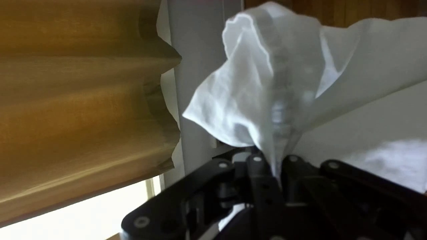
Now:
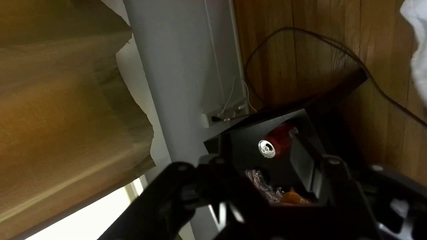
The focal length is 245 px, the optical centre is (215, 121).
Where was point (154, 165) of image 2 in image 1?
[173, 167]
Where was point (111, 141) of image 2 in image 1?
[149, 137]
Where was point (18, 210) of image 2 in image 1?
[80, 174]
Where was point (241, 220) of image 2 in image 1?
on the gripper
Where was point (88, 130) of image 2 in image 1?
[134, 126]
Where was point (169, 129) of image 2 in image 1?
[185, 143]
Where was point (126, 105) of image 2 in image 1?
[162, 113]
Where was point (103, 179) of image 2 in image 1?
[136, 167]
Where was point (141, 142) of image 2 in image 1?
[170, 143]
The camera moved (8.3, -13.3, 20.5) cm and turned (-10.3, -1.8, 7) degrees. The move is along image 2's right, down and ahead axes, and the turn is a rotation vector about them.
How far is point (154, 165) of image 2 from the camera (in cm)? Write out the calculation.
In image 1: (173, 167)
Lens distortion: small
Without the rotation = (173, 167) rotated by (10.3, 1.8, -7) degrees = (185, 127)
Disparity in y = 127 - 165 = -38 px
Pixels from centre = 127 - 121 = 6 px
Depth = (focal length × move down - pixels from centre × move ahead) / disparity = (245 × (-13.3) - 6 × 20.5) / (-38) = (-3258.5 - 123) / (-38) = -3381.5 / (-38) = 89.0 cm
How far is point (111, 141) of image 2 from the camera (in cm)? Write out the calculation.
In image 1: (149, 137)
Lens distortion: small
Without the rotation = (149, 137) rotated by (10.3, 1.8, -7) degrees = (157, 100)
Disparity in x = 157 - 111 = 46 px
Pixels from centre = 157 - 215 = -58 px
Depth = (focal length × move right - pixels from centre × move ahead) / disparity = (245 × 8.3 - (-58) × 20.5) / 46 = (2033.5 - (-1189)) / 46 = 3222.5 / 46 = 70.1 cm
